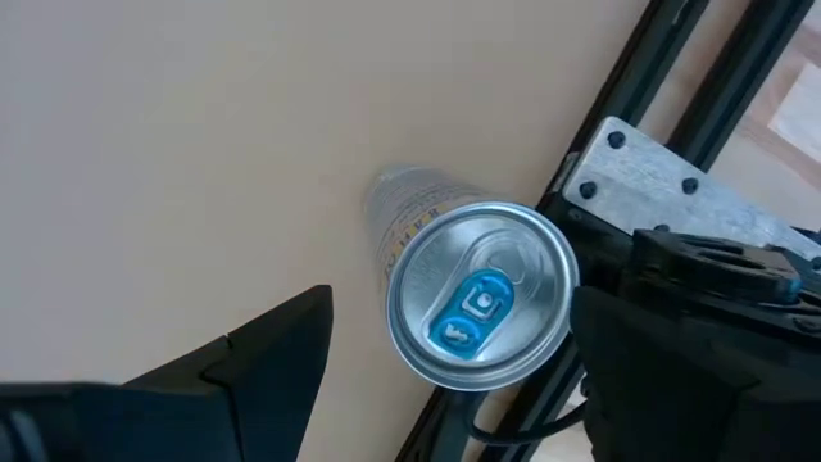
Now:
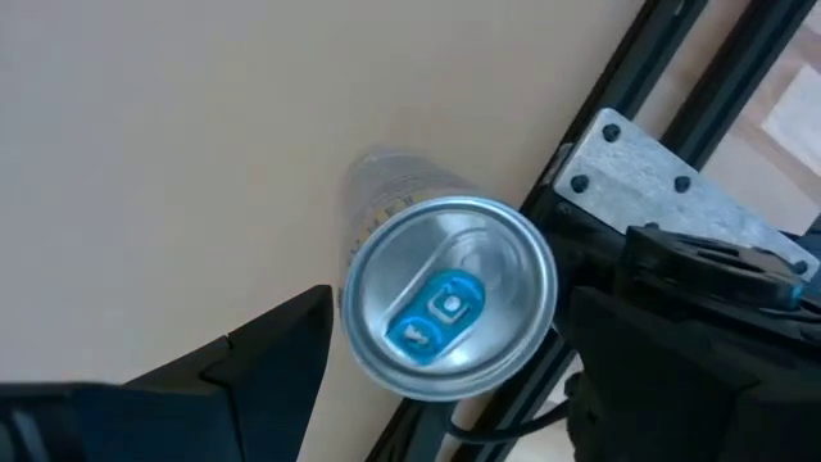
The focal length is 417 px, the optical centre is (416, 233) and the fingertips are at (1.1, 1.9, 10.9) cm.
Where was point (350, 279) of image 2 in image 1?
[392, 287]
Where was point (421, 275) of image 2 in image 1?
[455, 277]
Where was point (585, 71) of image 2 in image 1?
[587, 81]
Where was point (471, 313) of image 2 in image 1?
[503, 308]
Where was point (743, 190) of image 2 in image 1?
[755, 190]
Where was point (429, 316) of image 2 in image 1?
[465, 314]
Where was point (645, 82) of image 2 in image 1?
[648, 89]
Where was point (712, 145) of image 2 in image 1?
[718, 146]
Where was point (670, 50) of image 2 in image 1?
[671, 56]
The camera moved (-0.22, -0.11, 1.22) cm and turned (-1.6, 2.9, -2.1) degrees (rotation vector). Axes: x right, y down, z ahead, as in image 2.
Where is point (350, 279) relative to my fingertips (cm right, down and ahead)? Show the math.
In image 1: (392, 287)
Lens distortion: too large to triangulate
Depth by eye ≈ 10.0 cm
Right of the camera = (x − centre x) × depth / focal length = (350 − 416) × 10.0 / 417 = -1.6 cm
Down from the camera = (y − centre y) × depth / focal length = (279 − 233) × 10.0 / 417 = 1.1 cm
From the fingertips = (right, down, depth) − fingertips = (-1.6, 1.1, 10.0) − (1.1, 1.9, 10.9) = (-2.7, -0.8, -0.9) cm
Between the fingers? maybe
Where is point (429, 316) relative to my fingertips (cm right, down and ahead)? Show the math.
In image 1: (465, 314)
Lens distortion: too large to triangulate
Depth by eye ≈ 10.4 cm
Right of the camera = (x − centre x) × depth / focal length = (429 − 416) × 10.4 / 417 = 0.3 cm
Down from the camera = (y − centre y) × depth / focal length = (316 − 233) × 10.4 / 417 = 2.1 cm
From the fingertips = (right, down, depth) − fingertips = (0.3, 2.1, 10.4) − (1.1, 1.9, 10.9) = (-0.8, 0.2, -0.5) cm
Between the fingers? yes
